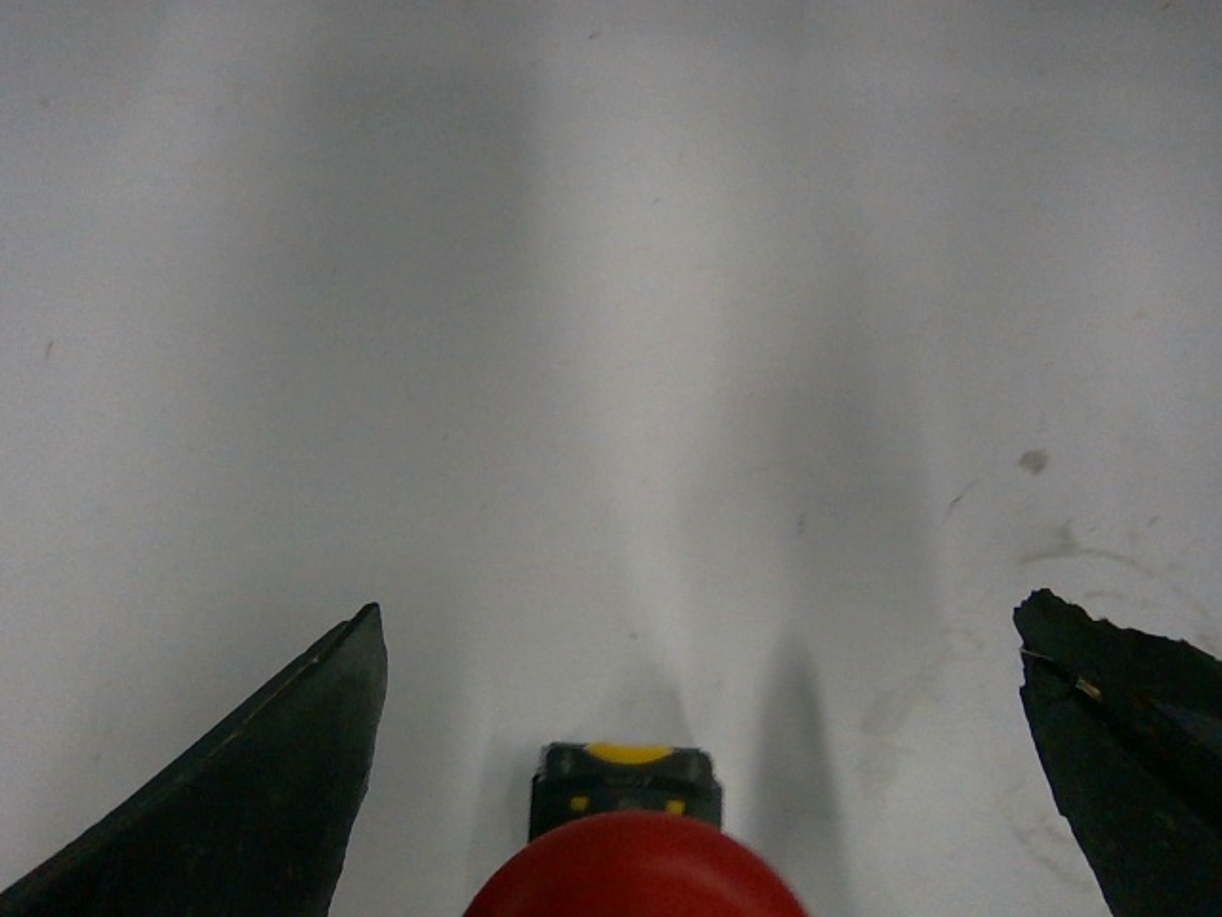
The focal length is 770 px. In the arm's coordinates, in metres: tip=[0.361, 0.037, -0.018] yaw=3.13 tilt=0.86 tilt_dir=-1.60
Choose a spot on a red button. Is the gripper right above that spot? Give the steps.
Red button: pixel (631, 868)
Spot straight below the gripper: (677, 674)
Error right in the picture ≈ -0.010 m
Error up in the picture ≈ -0.023 m
Picture right, in the arm's axes = (cos(yaw), sin(yaw)) = (cos(3.13), sin(3.13)) = (-1.000, 0.012)
Picture up, in the arm's axes = (-sin(yaw), cos(yaw)) = (-0.012, -1.000)
Move = error right * picture right + error up * picture up = -0.010 * (-1.000, 0.012) + (-0.023) * (-0.012, -1.000) = (0.010, 0.023) m
Target = tip + move = (0.361, 0.037) + (0.010, 0.023) = (0.371, 0.060) m
Length of the move = sqrt(0.010^2 + 0.023^2) = 0.025 m
Lined up (within 0.02 m)? 0.025 >= 0.02, so no
